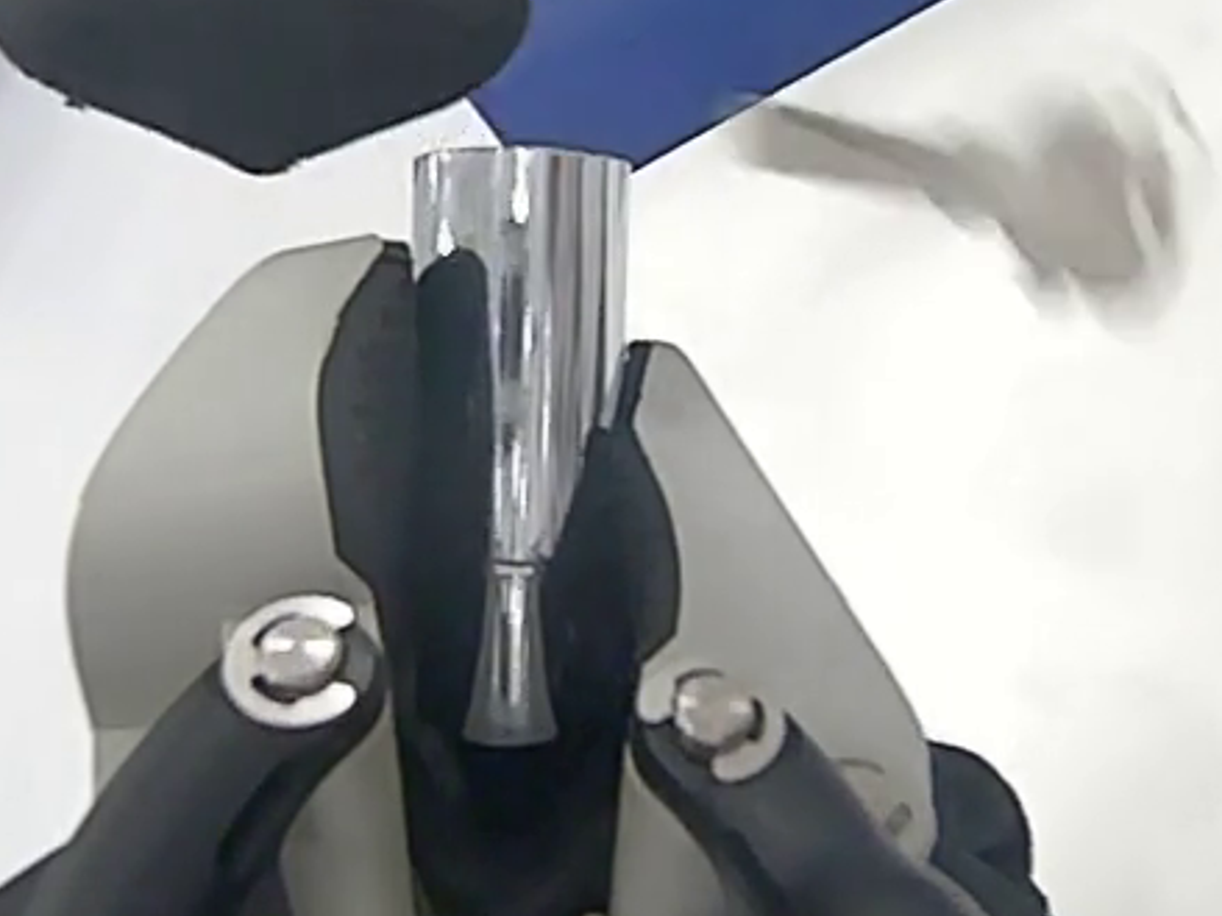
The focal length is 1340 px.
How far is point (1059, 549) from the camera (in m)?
0.395
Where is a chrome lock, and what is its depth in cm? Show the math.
Pixel: (521, 274)
Edges: (520, 146), (520, 744)
Size in pixels = 744 − 146 = 598 px
True size ≈ 5.0 cm
Depth = focal length × true size / size in pixels = 1340 × 5.0 / 598 = 11.2 cm
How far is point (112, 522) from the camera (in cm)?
9.7
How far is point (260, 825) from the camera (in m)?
0.077
